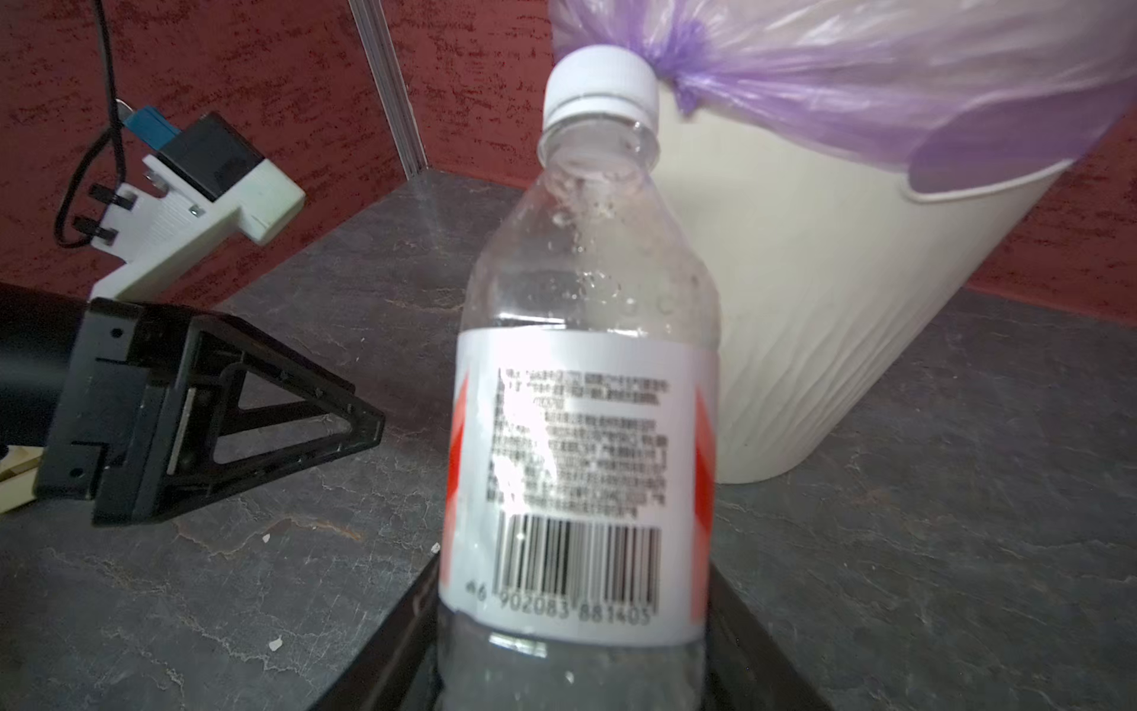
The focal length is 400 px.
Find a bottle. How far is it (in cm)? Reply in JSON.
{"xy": [586, 383], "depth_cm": 7.1}
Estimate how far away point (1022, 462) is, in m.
0.322
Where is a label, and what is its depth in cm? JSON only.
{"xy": [582, 433], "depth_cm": 6.9}
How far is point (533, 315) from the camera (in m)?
0.076
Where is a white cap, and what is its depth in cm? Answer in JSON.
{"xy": [601, 80], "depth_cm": 9.8}
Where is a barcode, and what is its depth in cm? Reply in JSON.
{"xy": [582, 561], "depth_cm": 6.6}
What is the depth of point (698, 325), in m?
0.078
